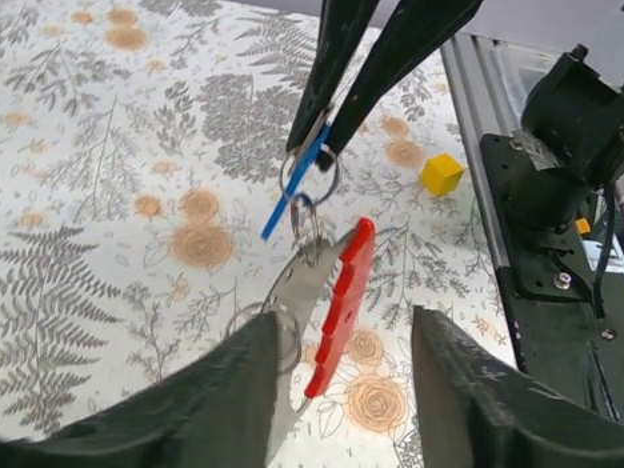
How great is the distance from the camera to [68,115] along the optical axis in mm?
505

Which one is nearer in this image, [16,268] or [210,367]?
[210,367]

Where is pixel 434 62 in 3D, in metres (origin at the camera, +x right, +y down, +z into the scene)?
(0.143, -0.200, 0.665)

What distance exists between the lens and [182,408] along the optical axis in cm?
8.2

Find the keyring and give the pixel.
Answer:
(343, 298)

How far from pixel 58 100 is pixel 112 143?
0.072 meters

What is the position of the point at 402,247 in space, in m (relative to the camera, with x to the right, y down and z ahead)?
(0.074, 0.011, 0.465)

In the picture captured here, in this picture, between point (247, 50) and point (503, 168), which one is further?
point (247, 50)

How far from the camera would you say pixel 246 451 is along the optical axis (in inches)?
3.86

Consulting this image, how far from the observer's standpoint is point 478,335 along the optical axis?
41.8cm

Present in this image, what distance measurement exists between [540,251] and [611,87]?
0.145m

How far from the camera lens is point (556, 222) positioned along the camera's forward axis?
1.575 feet

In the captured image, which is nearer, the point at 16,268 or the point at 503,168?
the point at 16,268

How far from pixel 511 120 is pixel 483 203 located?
0.493ft

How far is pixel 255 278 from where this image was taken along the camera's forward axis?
0.422 m

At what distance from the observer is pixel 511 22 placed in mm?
716

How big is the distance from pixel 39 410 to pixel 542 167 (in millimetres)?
378

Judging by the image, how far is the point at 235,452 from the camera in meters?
0.090
